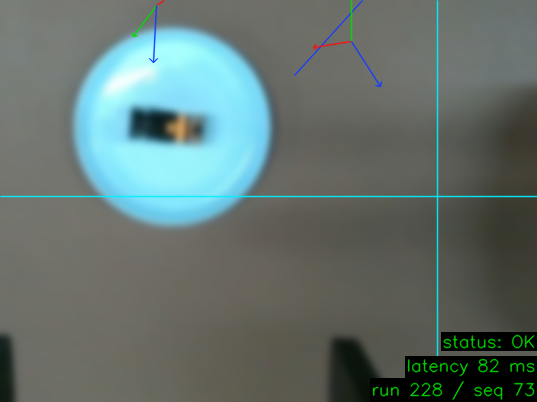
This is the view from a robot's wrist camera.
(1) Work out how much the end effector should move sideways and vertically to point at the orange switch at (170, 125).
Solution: Move the gripper 2.1 centimeters left and 6.8 centimeters up.
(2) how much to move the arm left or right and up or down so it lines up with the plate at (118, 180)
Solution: Jog 7.5 centimeters left and 1.5 centimeters up.
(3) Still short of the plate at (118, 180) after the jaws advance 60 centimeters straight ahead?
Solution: no
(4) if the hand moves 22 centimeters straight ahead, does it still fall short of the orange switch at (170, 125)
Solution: yes
